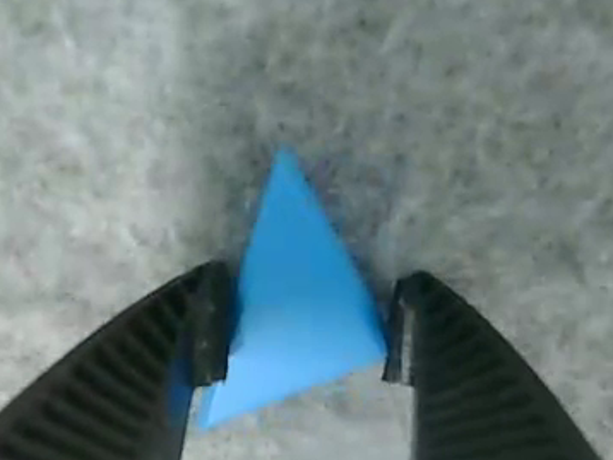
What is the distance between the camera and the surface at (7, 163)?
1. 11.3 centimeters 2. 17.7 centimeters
1
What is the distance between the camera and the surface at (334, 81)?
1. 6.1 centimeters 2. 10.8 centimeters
2
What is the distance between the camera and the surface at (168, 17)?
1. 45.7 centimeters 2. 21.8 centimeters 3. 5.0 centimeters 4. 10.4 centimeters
4
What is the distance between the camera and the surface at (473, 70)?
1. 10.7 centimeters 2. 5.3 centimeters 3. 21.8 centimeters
1
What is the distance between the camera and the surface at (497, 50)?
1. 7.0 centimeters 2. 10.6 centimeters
2
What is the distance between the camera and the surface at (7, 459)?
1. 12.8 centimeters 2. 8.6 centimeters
2
